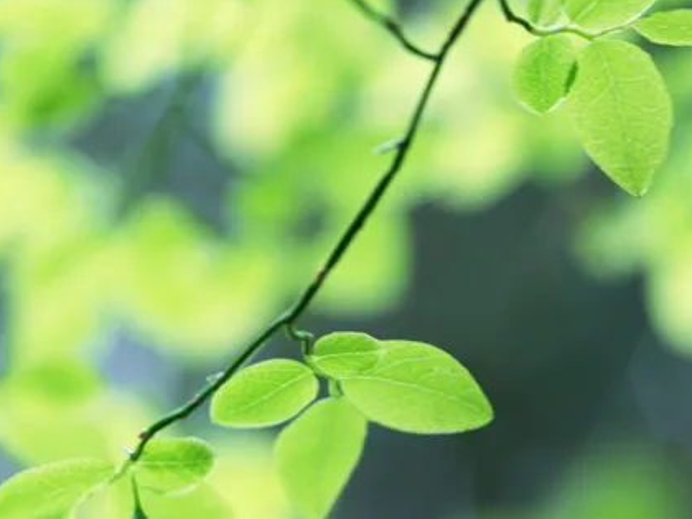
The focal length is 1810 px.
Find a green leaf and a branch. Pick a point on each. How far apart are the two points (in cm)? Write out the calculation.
Green leaf: at (621, 112), depth ≈ 25.6 cm
Branch: at (363, 4), depth ≈ 32.9 cm
Gap in the image plane ≈ 4.3 cm
Depth gap = 32.9 - 25.6 = 7.3 cm
Straight-line distance = sqrt(gap in the image plane^2 + depth gap^2) = sqrt(4.3^2 + 7.3^2) = 8.5 cm
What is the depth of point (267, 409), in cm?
25.8
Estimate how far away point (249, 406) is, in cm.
25.7
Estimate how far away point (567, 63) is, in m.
0.26
